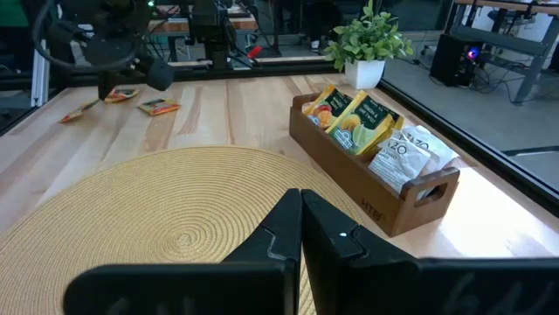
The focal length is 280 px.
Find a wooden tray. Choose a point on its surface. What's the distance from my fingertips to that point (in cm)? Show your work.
Where the fingertips would meet: at (305, 205), depth ≈ 10.9 cm
Wooden tray: at (400, 213), depth ≈ 27.7 cm
Ahead = object depth - fingertip depth = 27.7 - 10.9 = 16.8 cm
Right of the fingertips ≈ 10.9 cm
Down from the fingertips ≈ 3.6 cm
Straight-line distance = √(ahead² + right² + down²) = √(16.8² + 10.9² + 3.6²) = 20.3 cm
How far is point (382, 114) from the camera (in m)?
0.338
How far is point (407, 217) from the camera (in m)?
0.283
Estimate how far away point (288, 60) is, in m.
0.797
